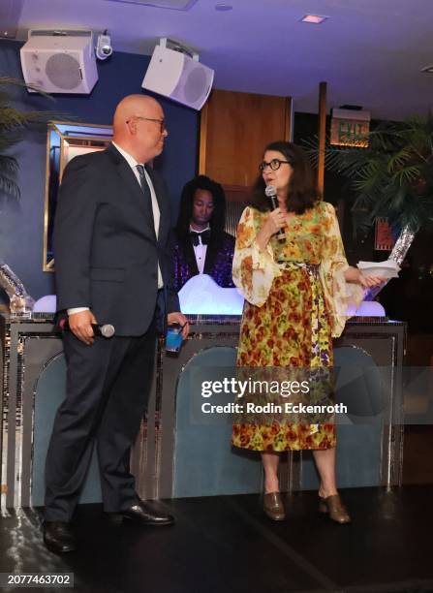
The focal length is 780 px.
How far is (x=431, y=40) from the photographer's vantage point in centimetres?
548

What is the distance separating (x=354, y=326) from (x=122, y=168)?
1.41 meters

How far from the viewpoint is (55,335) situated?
3.18m

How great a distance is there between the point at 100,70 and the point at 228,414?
3.55 m

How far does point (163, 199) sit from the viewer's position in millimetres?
3037

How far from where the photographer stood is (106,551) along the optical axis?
2.73 m

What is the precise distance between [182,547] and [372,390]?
1343mm

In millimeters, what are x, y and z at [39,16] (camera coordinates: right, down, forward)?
(-1200, -1891, 5273)

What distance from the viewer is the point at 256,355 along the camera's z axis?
3160 mm

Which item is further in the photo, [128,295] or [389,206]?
[389,206]

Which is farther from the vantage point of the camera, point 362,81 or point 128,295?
point 362,81

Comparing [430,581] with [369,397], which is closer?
[430,581]

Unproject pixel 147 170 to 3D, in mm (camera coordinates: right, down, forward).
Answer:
(-270, -496, 3061)

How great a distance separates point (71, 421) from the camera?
2.77m

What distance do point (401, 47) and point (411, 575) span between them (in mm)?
4178

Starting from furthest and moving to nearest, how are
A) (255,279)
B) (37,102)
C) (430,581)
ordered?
1. (37,102)
2. (255,279)
3. (430,581)

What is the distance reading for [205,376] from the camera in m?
3.46

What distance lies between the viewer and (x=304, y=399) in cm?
315

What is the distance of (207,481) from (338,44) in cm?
356

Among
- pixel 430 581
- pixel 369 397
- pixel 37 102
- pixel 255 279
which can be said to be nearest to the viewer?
pixel 430 581

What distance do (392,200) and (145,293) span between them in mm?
1663

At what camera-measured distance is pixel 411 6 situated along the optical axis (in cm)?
474

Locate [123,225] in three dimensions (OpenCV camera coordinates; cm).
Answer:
(-33, -26, 280)
